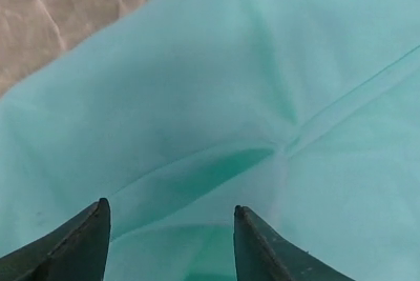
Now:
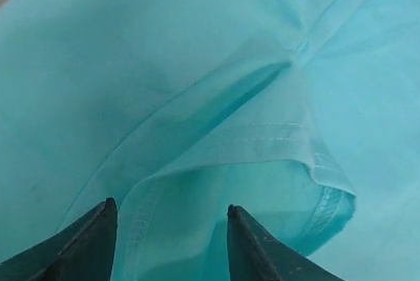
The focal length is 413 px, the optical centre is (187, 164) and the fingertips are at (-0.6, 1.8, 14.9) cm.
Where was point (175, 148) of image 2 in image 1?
[164, 208]
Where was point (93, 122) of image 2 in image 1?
[101, 168]
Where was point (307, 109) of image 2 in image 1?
[282, 193]
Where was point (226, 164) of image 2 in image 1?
[204, 226]
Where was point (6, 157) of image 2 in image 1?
[23, 183]
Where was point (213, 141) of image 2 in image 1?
[196, 205]
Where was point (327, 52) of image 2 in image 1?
[316, 146]
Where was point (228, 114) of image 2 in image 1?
[214, 185]
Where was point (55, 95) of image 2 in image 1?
[74, 139]
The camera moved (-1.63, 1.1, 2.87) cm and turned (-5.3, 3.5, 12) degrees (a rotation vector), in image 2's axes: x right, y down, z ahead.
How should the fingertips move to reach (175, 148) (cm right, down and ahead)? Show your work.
In image 1: (164, 208)
Lens distortion: small
Without the rotation = (164, 208) rotated by (5.3, -3.5, -12) degrees = (145, 176)
Shift in x = 145 - 175 = -30 px
Pixels from centre = 145 - 187 = -42 px
Depth = (focal length × move right - pixels from centre × move ahead) / shift = (413 × (-1.63) - (-42) × 2.87) / (-30) = (-673.19 - (-120.54)) / (-30) = -552.65 / (-30) = 18.4 cm
Right of the camera = (x - centre x) × depth / focal length = (175 - 187) × 18.4 / 413 = -0.5 cm
Down from the camera = (y - centre y) × depth / focal length = (148 - 164) × 18.4 / 413 = -0.7 cm
From the fingertips = (right, down, depth) - fingertips = (-0.5, -0.7, 18.4) - (-0.6, 1.8, 14.9) = (0.1, -2.5, 3.5) cm
Is that point where the fingertips would close? no
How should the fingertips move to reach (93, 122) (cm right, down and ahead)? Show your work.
In image 1: (101, 168)
Lens distortion: small
Without the rotation = (101, 168) rotated by (5.3, -3.5, -12) degrees = (73, 151)
Shift in y = 151 - 122 = 29 px
Pixels from centre = 151 - 164 = -13 px
Depth = (focal length × move down - pixels from centre × move ahead) / shift = (413 × 1.1 - (-13) × 2.87) / 29 = (454.3 - (-37.31)) / 29 = 491.61 / 29 = 17.0 cm
Right of the camera = (x - centre x) × depth / focal length = (93 - 187) × 17.0 / 413 = -3.9 cm
Down from the camera = (y - centre y) × depth / focal length = (122 - 164) × 17.0 / 413 = -1.7 cm
From the fingertips = (right, down, depth) - fingertips = (-3.9, -1.7, 17.0) - (-0.6, 1.8, 14.9) = (-3.3, -3.5, 2.1) cm
Is that point where the fingertips would close? no
